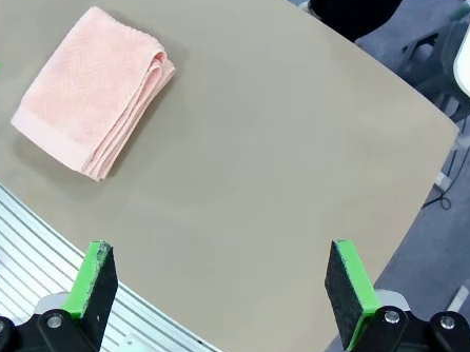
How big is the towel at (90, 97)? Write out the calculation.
True span ≈ 25.2 cm
Endpoints: (52, 155), (135, 29)
Apparent span = √((135 − 52)² + (155 − 29)²) = 151 px
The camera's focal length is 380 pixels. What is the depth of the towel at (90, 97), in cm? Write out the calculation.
Distance from the camera = focal length × true span / apparent span = 380 × 25.2 / 151 = 63.4 cm
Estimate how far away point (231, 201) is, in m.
0.65
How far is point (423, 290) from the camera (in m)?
1.46
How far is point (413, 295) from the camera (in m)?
1.46
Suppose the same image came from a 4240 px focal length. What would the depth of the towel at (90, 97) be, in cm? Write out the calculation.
Distance from the camera = focal length × true span / apparent span = 4240 × 25.2 / 151 = 707.6 cm
